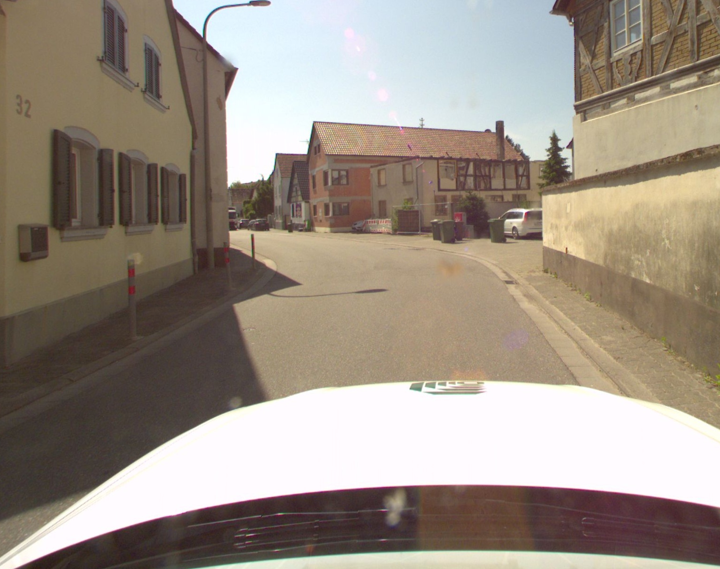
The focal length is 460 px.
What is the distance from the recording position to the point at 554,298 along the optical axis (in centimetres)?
726

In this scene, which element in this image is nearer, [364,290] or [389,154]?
[364,290]

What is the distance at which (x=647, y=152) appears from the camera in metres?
7.85

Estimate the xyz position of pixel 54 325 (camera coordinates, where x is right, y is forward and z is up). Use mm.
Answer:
(-3679, 6621, -417)

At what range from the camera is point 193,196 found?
43.1 feet

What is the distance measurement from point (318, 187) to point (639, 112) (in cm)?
3881

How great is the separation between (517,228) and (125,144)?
17058 mm

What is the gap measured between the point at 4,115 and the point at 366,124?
42.8 metres

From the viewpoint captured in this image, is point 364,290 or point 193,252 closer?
point 364,290

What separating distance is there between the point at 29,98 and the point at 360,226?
3395 cm

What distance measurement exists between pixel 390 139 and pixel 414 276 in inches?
1443

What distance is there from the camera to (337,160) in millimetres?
41234

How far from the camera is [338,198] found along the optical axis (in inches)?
1643

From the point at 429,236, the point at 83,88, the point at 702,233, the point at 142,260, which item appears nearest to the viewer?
the point at 702,233

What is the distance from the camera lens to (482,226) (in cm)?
2419

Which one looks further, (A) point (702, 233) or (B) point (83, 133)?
(B) point (83, 133)

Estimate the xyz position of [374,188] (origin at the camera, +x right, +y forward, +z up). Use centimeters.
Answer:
(139, 3788, 796)

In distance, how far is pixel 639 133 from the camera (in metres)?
7.97

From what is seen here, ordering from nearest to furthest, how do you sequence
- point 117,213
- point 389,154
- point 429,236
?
point 117,213 < point 429,236 < point 389,154

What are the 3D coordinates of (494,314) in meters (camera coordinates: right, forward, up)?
(2.00, 6.56, -0.44)

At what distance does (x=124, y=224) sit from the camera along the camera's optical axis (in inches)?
346

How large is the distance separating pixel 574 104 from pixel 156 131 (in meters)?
9.53

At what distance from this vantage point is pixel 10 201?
5604 millimetres
